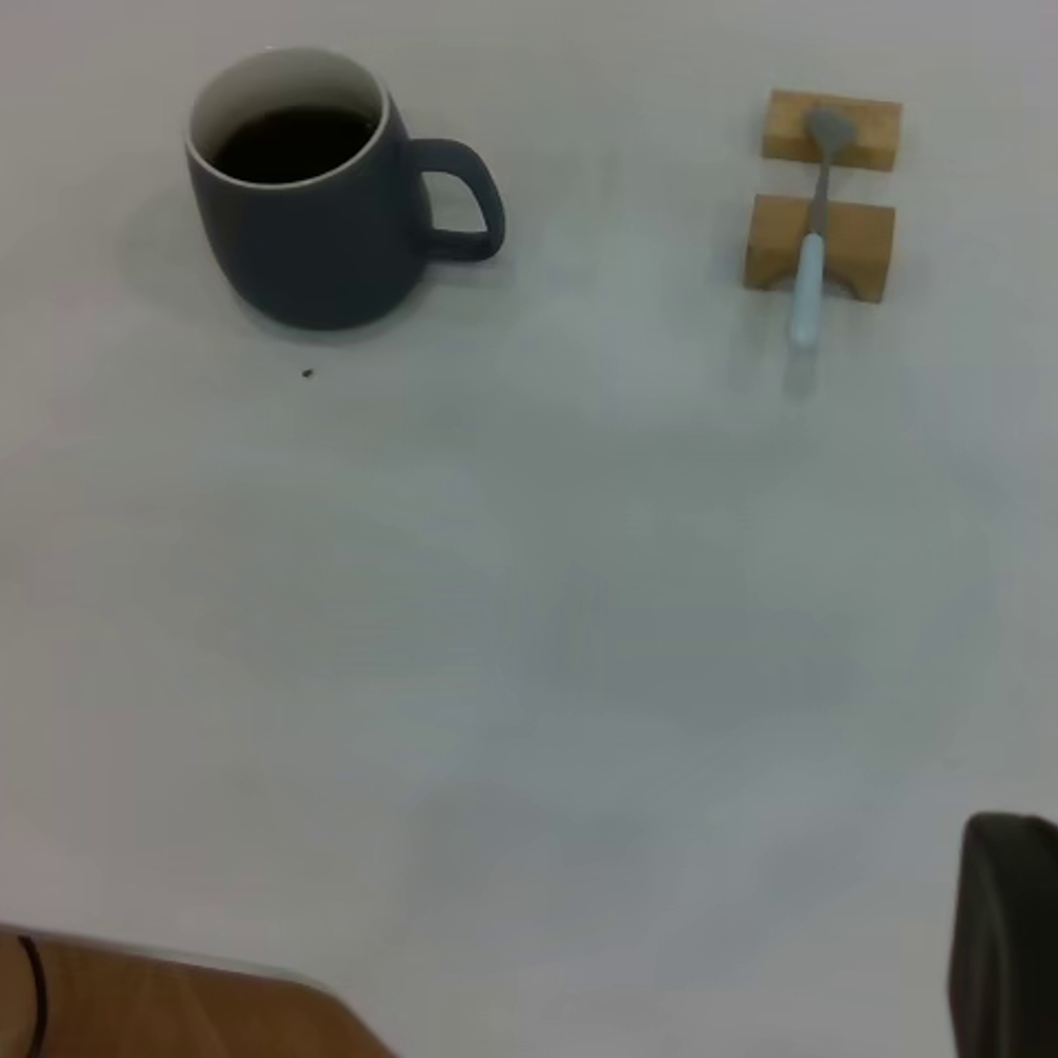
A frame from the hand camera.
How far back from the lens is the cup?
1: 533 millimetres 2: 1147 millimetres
1
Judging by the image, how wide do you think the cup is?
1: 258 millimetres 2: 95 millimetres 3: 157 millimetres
2
